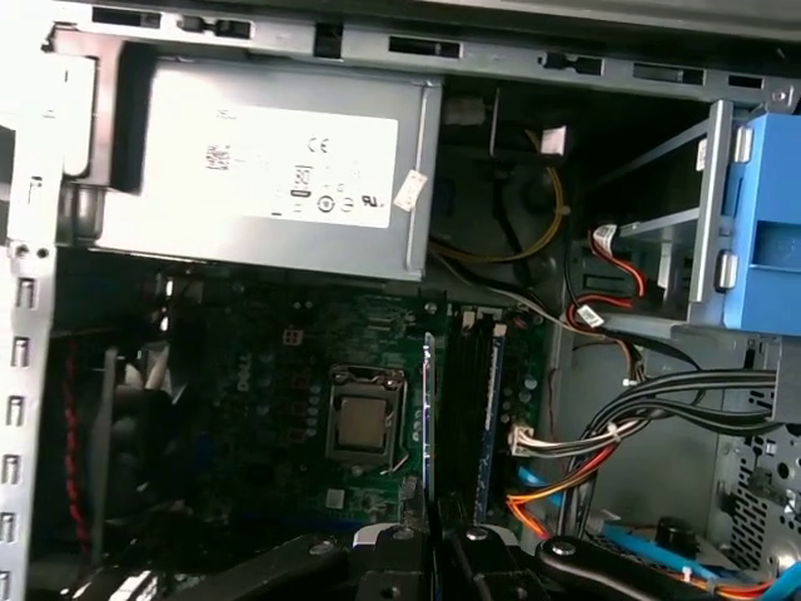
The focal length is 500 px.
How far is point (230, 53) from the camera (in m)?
0.19
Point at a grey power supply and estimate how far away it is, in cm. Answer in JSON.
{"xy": [263, 168], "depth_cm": 19.4}
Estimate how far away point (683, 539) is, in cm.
31.9
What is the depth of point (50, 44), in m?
0.18
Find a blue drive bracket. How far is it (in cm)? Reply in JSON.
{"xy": [771, 226], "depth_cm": 18.5}
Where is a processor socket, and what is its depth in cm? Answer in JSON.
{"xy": [364, 418], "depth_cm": 33.4}
